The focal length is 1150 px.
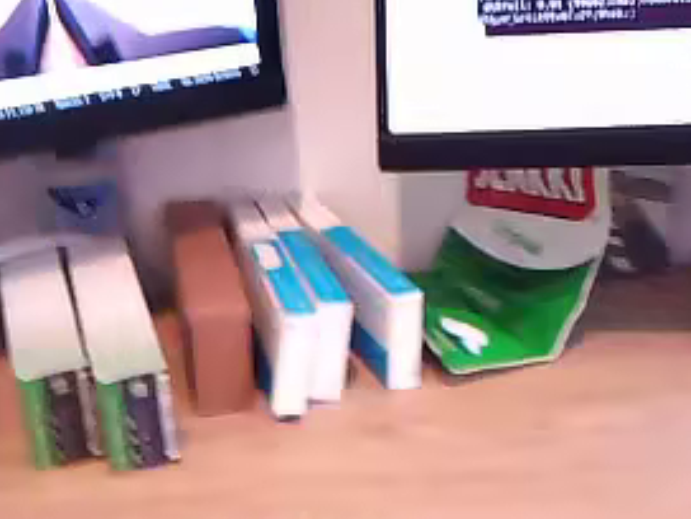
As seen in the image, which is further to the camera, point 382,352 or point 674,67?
point 382,352

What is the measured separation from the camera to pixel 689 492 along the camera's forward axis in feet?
1.549

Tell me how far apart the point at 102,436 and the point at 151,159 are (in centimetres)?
19.8

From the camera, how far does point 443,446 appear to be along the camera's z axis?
0.513m

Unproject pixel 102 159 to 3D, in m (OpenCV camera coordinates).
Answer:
(-0.136, -0.056, 0.644)

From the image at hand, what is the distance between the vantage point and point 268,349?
55.1 centimetres

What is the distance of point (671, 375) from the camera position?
22.05 inches

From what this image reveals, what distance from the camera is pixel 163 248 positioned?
672 mm

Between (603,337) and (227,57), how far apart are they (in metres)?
0.239

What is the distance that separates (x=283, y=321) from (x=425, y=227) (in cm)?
16.3

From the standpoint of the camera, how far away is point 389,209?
665 millimetres

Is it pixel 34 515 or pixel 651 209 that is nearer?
pixel 34 515

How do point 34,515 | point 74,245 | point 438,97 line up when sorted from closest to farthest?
point 34,515
point 438,97
point 74,245

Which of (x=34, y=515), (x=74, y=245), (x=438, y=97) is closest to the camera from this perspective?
(x=34, y=515)

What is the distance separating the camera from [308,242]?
605 millimetres

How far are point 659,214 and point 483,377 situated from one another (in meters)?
0.168

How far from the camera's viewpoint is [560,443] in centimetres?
51.0

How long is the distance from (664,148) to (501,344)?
0.415ft

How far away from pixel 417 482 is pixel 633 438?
0.327 feet

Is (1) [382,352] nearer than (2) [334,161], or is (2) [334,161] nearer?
(1) [382,352]

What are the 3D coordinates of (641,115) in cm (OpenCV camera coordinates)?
(13.0, -6.3, 51.4)

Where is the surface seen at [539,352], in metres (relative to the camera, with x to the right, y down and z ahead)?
(0.097, 0.047, 0.576)

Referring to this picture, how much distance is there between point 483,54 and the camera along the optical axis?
20.21 inches
